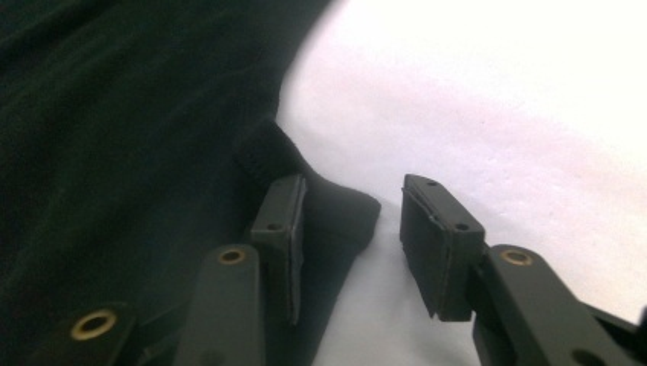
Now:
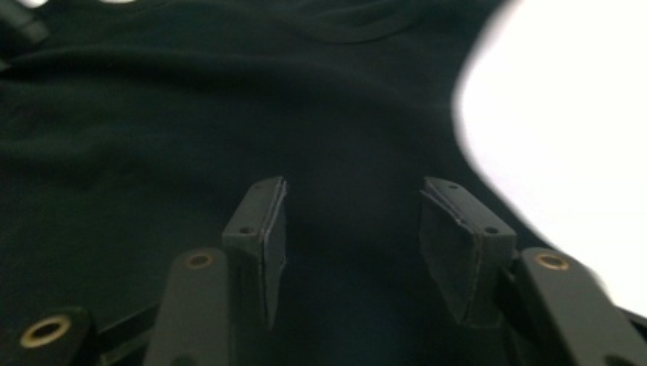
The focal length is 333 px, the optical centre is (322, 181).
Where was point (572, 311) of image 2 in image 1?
on the gripper
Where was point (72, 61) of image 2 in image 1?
out of view
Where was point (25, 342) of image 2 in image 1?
on the gripper
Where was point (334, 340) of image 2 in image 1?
out of view
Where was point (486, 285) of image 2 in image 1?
on the gripper
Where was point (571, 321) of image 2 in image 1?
on the gripper
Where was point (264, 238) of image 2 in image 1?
on the gripper
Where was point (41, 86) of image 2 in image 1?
out of view
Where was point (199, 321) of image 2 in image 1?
on the gripper
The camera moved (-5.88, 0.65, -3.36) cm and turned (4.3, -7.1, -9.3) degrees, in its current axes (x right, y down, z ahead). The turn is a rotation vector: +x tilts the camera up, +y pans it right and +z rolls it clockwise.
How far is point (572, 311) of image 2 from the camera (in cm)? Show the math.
Match in image 1: it moves with the camera, so can't triangulate
Depth ≈ 5.4 cm
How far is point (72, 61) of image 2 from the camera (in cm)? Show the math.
Match in image 1: out of view, so can't triangulate
Depth ≈ 20.6 cm
